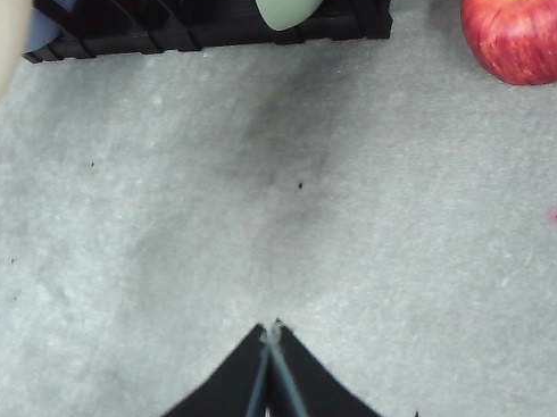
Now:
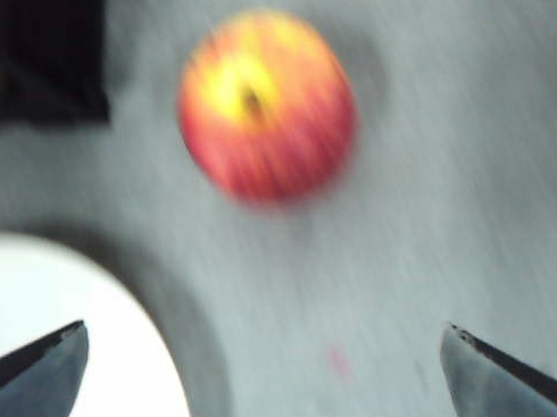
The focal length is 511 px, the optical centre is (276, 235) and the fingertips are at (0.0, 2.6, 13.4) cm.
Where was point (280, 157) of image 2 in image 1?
[548, 26]
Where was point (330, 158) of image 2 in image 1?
out of view
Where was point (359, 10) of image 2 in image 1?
out of view
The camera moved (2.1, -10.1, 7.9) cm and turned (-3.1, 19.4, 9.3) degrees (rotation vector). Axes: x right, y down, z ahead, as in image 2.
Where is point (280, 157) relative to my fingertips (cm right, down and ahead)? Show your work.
In image 1: (548, 26)
Lens distortion: small
With the camera's turn undone = (548, 26) rotated by (3.1, -19.4, -9.3) degrees = (323, -9)
Parallax in y = -9 − 157 = -166 px
Pixels from centre = -9 − 235 = -244 px
Depth = (focal length × move down − pixels from centre × move ahead) / parallax = (511 × (-10.1) − (-244) × 7.9) / (-166) = (-5161.1 − (-1927.6)) / (-166) = -3233.5 / (-166) = 19.5 cm
Right of the camera = (x − centre x) × depth / focal length = (280 − 276) × 19.5 / 511 = 0.2 cm
Down from the camera = (y − centre y) × depth / focal length = (157 − 235) × 19.5 / 511 = -3.0 cm
From the fingertips = (right, down, depth) − fingertips = (0.2, -3.0, 19.5) − (0.0, 2.6, 13.4) = (0.2, -5.6, 6.1) cm
Between the fingers? no
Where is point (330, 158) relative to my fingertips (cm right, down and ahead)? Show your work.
In image 1: out of view, so can't triangulate
Depth by eye ≈ 19.9 cm
Right of the camera = (x − centre x) × depth / focal length = (330 − 276) × 19.9 / 511 = 2.1 cm
Down from the camera = (y − centre y) × depth / focal length = (158 − 235) × 19.9 / 511 = -3.0 cm
From the fingertips = (right, down, depth) − fingertips = (2.1, -3.0, 19.9) − (0.0, 2.6, 13.4) = (2.1, -5.6, 6.5) cm
Between the fingers? no
